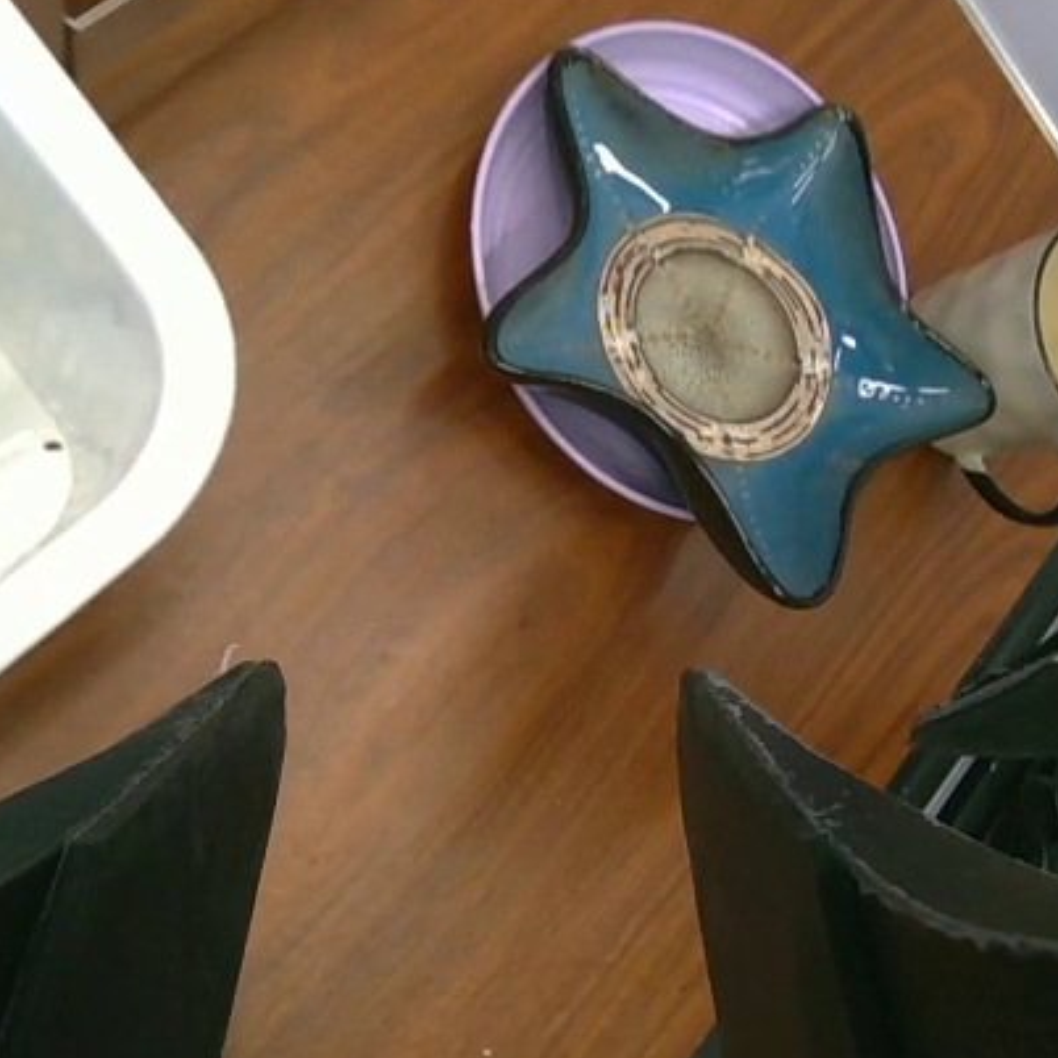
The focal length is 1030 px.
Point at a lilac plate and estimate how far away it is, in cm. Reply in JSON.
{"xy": [719, 82], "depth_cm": 42.1}
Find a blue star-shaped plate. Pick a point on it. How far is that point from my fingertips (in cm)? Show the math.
Where the fingertips would meet: at (478, 688), depth ≈ 14.8 cm
Blue star-shaped plate: at (719, 306), depth ≈ 41.0 cm
Forward = object depth - fingertip depth = 41.0 - 14.8 = 26.2 cm
Right of the fingertips ≈ 8.2 cm
Down from the fingertips ≈ -10.9 cm
Straight-line distance = sqrt(forward^2 + right^2 + down^2) = sqrt(26.2^2 + 8.2^2 + (-10.9)^2) = 29.5 cm
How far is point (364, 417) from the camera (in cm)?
36.8
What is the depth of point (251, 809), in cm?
13.1
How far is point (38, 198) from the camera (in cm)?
18.8
